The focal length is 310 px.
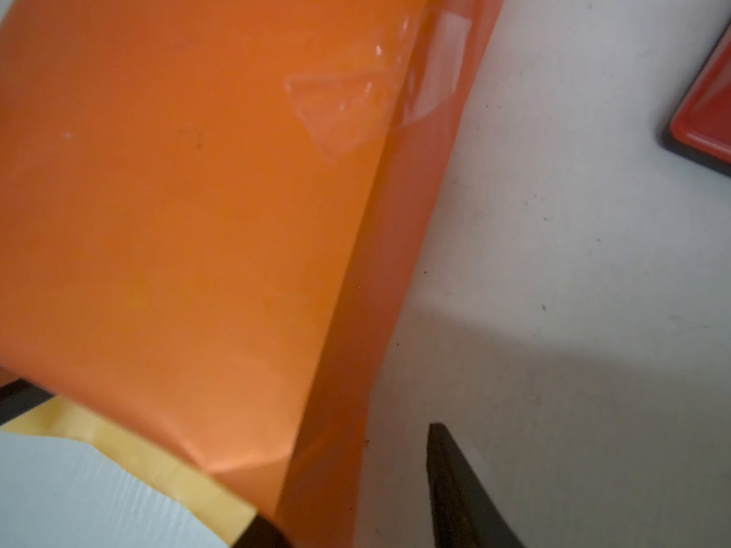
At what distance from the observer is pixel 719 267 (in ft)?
0.323

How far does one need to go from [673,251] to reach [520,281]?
0.168 ft

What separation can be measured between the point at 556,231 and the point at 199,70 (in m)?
0.121

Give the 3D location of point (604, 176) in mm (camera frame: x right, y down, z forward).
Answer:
(92, -35, 113)

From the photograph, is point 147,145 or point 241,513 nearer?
point 147,145

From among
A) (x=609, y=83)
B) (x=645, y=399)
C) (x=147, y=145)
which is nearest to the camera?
(x=147, y=145)

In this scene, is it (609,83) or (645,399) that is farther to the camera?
(609,83)

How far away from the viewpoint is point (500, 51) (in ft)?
0.441

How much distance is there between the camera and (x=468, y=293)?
11.8 cm

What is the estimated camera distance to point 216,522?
123mm

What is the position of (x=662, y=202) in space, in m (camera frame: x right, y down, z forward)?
(0.108, -0.024, 0.106)

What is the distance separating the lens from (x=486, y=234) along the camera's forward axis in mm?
120

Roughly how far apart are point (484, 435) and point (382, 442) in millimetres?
37

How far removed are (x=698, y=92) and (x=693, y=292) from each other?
0.212 ft

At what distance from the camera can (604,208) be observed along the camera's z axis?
111mm

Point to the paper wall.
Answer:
(346, 379)

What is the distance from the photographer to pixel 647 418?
3.81 inches

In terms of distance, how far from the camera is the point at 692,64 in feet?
0.369
